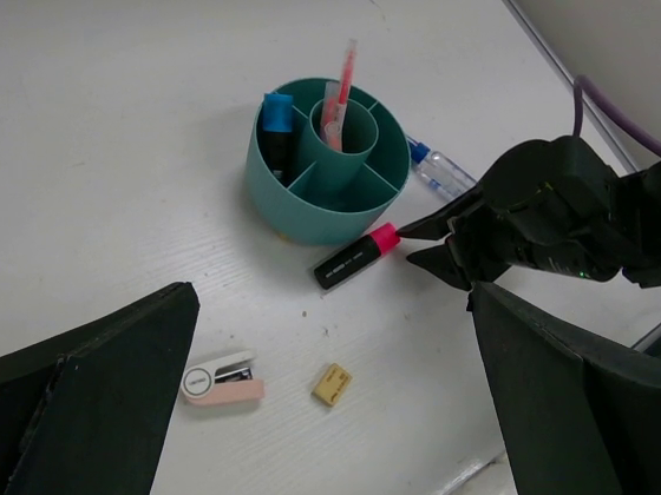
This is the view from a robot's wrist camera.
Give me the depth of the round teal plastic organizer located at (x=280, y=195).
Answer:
~387 mm
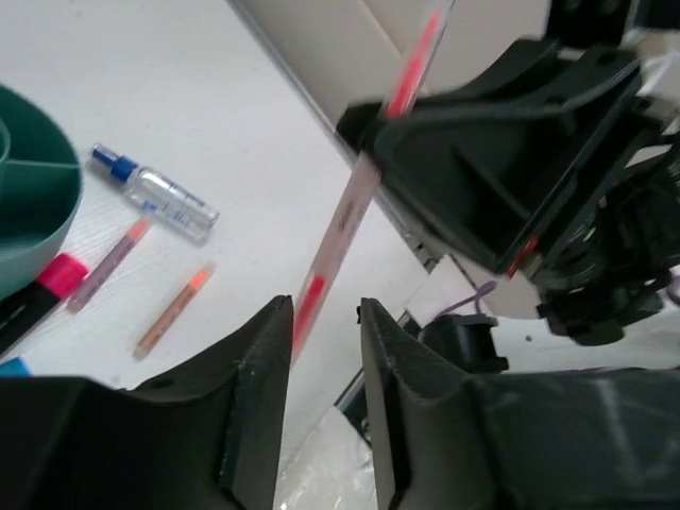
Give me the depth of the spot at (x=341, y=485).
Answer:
~417 mm
